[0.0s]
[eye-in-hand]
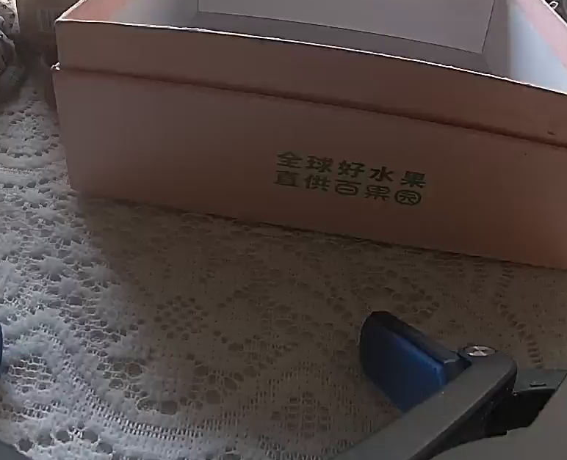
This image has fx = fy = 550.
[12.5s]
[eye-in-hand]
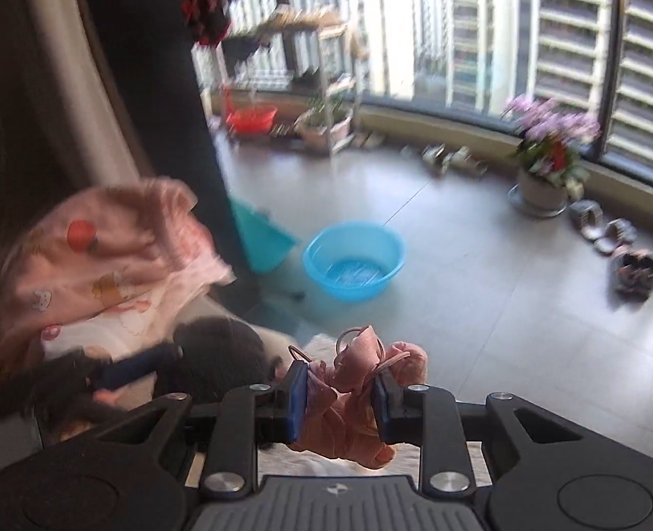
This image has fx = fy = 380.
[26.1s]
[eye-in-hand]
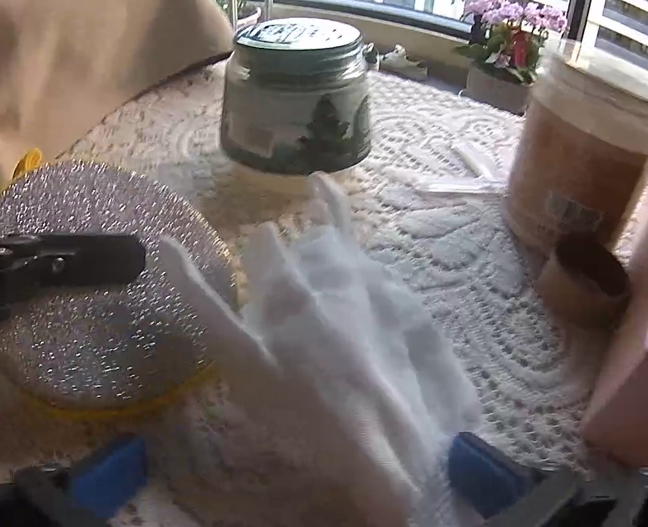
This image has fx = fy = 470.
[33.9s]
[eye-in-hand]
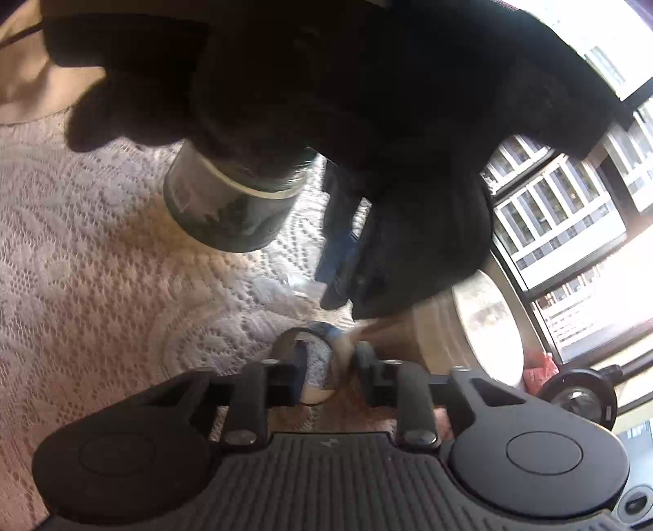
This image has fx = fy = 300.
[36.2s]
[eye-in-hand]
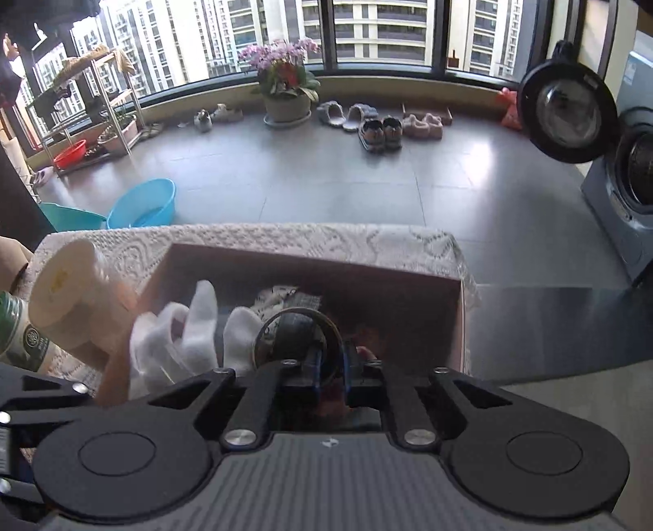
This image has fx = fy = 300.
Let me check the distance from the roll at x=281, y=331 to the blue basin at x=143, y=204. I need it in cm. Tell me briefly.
The roll at x=281, y=331 and the blue basin at x=143, y=204 are 138.0 cm apart.

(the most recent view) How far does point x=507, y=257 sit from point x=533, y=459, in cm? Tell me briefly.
Point x=507, y=257 lies at a distance from point x=533, y=459 of about 103.6 cm.

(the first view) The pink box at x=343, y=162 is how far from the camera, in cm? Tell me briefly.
Looking through the camera, the pink box at x=343, y=162 is about 17.0 cm away.

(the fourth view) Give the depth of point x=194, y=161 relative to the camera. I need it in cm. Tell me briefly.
Relative to the camera, point x=194, y=161 sits at a depth of 13.2 cm.

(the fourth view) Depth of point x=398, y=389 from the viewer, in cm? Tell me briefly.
Point x=398, y=389 has a depth from the camera of 7.7 cm.

